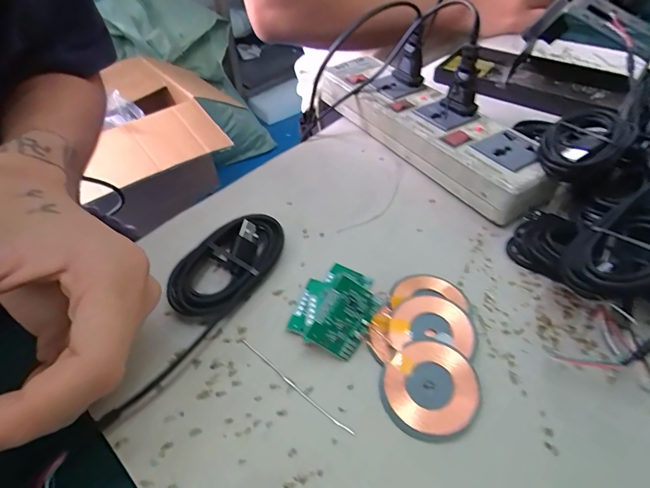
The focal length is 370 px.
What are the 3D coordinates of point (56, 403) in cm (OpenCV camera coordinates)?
(-8.1, 4.8, 11.3)

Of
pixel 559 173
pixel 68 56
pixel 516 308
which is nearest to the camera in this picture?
pixel 516 308

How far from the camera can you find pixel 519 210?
228 millimetres

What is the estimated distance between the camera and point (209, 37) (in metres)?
1.316

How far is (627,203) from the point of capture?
205 mm

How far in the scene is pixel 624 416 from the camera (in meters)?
0.154

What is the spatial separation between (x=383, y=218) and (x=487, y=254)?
6.6 centimetres

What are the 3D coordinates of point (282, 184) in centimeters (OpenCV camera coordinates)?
(-3.0, -4.2, 26.4)

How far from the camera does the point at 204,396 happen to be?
6.65 inches

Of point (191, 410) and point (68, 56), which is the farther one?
point (68, 56)

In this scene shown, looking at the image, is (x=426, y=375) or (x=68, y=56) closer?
(x=426, y=375)

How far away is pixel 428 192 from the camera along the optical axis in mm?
260

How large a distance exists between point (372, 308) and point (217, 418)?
8.5 cm

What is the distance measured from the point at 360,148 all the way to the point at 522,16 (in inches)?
11.57

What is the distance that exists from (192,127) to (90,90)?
58.4 centimetres

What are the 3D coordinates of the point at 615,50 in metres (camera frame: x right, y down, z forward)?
(0.308, -0.204, 0.392)

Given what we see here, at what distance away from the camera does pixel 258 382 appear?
0.172 meters

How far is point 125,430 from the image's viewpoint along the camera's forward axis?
15.9cm

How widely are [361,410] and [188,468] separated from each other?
0.241ft

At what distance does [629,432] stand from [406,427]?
8.9 centimetres

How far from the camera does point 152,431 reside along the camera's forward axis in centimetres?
15.9

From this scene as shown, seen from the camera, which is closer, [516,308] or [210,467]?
[210,467]

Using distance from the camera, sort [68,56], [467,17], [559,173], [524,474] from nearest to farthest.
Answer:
[524,474] < [559,173] < [68,56] < [467,17]
